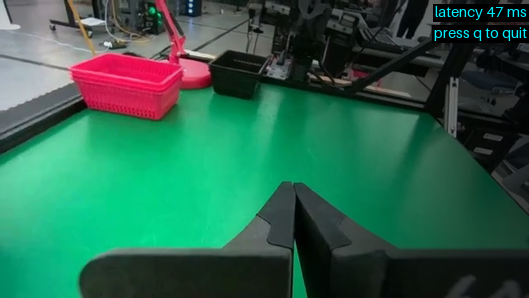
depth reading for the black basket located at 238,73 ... 551 millimeters
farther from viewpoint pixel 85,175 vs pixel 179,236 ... pixel 85,175
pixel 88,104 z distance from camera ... 448 millimeters
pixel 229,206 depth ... 316 millimeters
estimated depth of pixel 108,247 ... 249 millimeters
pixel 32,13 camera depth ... 3993 millimeters
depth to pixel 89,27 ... 3524 millimeters
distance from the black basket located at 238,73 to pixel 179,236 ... 376 millimeters
